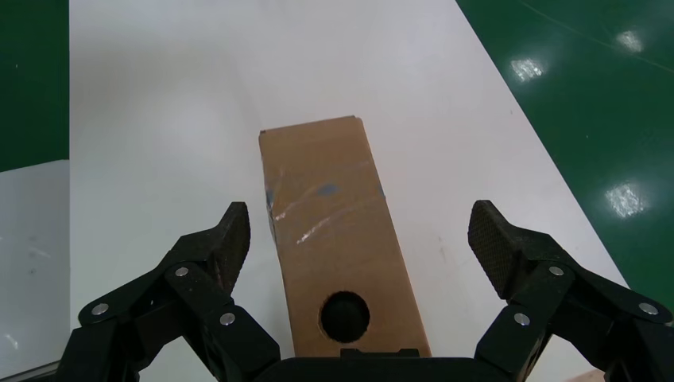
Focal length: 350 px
What's the distance to pixel (528,118) from the camera position in inches?
18.8
Distance, pixel (461,317) to pixel (73,300) in inches?
16.3
Which is nearer to us in this shot, pixel (143,67) or pixel (461,317)?
pixel (461,317)
